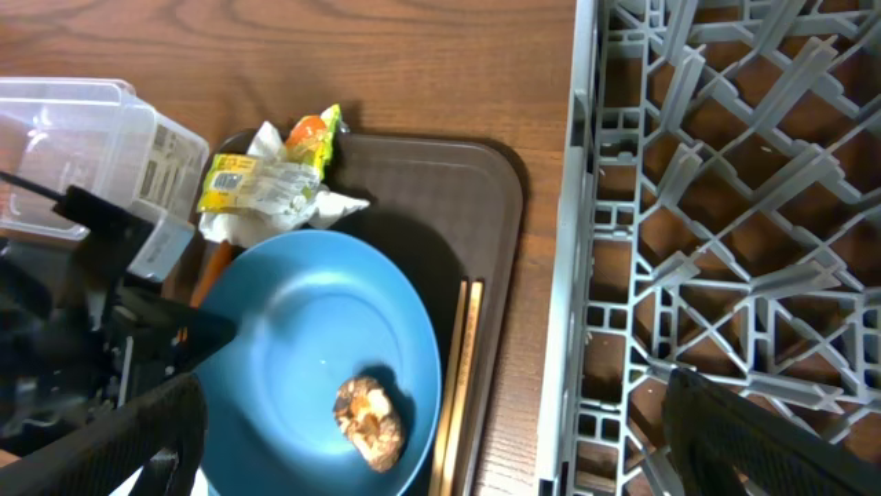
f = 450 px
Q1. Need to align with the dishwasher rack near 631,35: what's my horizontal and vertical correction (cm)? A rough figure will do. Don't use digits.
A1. Right: thirteen centimetres, up: eight centimetres

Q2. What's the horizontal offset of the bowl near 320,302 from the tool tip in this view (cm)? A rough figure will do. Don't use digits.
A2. Left: ten centimetres

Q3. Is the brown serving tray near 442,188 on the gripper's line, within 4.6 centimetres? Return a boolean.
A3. True

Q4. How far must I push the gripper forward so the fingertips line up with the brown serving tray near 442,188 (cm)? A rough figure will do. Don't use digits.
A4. Twenty-six centimetres

